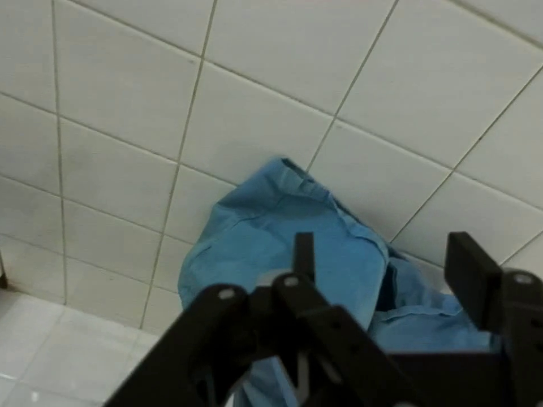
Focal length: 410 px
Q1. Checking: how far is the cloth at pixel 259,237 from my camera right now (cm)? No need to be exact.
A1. 38 centimetres

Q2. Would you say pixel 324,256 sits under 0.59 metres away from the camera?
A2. yes

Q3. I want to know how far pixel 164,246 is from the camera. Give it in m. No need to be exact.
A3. 0.50 metres

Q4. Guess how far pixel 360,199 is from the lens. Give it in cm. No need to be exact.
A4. 38 centimetres

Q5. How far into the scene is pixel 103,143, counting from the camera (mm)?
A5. 405 millimetres

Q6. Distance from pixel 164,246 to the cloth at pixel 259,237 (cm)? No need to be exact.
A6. 16 centimetres

